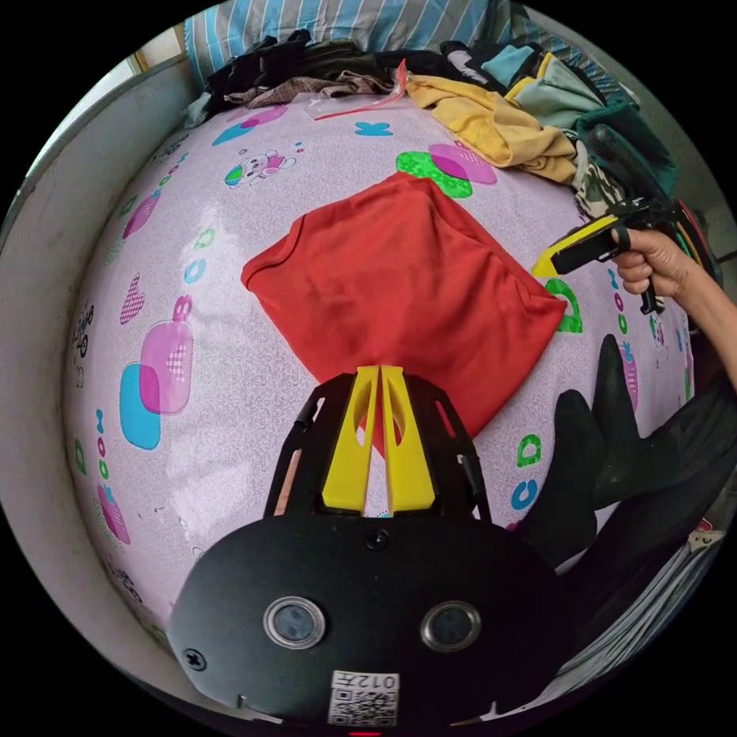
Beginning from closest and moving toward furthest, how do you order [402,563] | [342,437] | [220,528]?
1. [402,563]
2. [342,437]
3. [220,528]

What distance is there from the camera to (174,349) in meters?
0.22

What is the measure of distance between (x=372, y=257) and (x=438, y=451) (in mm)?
197

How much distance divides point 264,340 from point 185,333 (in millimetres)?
121

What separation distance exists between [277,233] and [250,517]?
0.35 meters

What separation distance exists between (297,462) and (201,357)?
0.23 meters

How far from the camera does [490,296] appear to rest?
0.21 meters

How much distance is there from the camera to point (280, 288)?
0.678 feet

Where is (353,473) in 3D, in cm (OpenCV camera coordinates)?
(-0.5, 3.5, 6.9)

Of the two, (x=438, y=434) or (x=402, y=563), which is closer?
(x=402, y=563)

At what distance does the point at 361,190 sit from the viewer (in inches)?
9.87

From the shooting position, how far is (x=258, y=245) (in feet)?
0.79

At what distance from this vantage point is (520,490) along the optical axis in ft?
0.67

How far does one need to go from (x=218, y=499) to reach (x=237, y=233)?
345 millimetres

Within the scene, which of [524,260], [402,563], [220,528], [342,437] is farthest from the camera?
[524,260]

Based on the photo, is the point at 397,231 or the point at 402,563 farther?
the point at 397,231

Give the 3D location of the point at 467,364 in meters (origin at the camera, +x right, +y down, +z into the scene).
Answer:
(0.097, -0.004, 0.206)

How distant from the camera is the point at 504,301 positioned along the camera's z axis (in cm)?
20.8

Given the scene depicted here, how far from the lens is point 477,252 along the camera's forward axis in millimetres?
209

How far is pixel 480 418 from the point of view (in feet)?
0.64

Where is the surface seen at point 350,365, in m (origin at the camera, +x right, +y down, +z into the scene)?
(-0.016, -0.003, 0.197)

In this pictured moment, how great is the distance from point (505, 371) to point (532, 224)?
0.865 ft
